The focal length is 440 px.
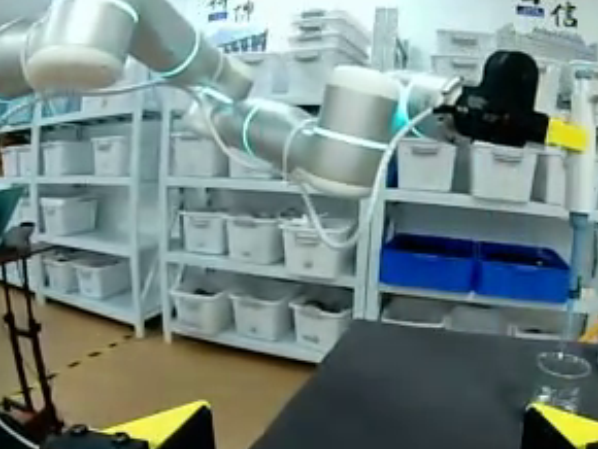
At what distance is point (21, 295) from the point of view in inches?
122.47

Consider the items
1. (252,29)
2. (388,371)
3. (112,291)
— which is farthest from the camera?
(112,291)

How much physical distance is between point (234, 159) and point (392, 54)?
941 millimetres

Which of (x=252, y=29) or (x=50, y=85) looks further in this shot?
(x=252, y=29)

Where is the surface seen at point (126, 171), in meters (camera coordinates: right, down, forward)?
(-1.058, -0.328, 2.506)

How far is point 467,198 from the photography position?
5.758 feet

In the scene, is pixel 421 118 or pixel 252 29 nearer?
pixel 421 118

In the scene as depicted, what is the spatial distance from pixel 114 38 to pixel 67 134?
3361mm

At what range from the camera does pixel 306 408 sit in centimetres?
47.6

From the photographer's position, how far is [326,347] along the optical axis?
2095mm

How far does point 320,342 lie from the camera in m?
2.112

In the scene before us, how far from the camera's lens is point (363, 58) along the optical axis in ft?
7.057

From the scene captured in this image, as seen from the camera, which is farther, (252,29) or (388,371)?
(252,29)

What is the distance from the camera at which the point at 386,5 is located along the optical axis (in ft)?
7.578

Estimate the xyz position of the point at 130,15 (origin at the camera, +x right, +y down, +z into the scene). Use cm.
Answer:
(-21.8, -25.9, 47.0)

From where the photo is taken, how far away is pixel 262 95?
2.127m

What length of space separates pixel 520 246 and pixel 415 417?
1.982 meters

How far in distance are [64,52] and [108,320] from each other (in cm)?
270.6

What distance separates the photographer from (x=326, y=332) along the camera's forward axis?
2.077m

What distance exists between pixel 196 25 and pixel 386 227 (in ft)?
6.433

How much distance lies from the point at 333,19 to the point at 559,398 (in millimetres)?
1911

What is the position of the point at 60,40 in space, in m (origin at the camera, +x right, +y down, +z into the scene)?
(-0.281, -0.212, 0.415)

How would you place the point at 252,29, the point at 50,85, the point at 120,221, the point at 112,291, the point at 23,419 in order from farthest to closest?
the point at 120,221
the point at 112,291
the point at 252,29
the point at 23,419
the point at 50,85
